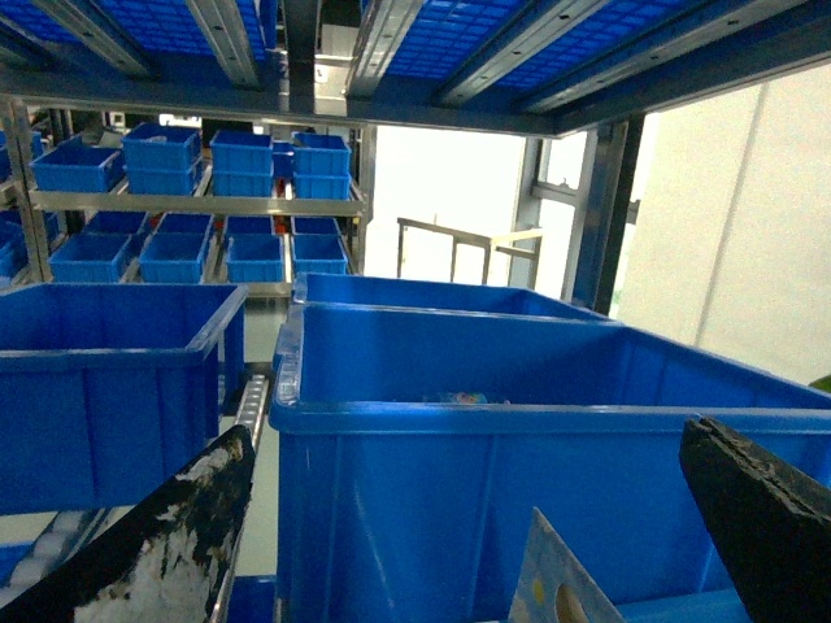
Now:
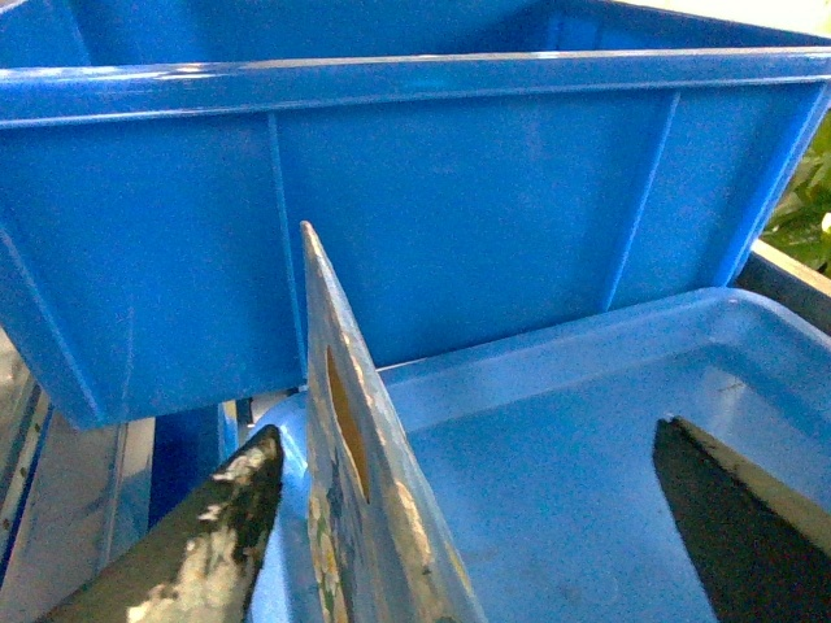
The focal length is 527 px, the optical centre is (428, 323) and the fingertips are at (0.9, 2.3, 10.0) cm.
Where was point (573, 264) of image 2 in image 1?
[671, 548]
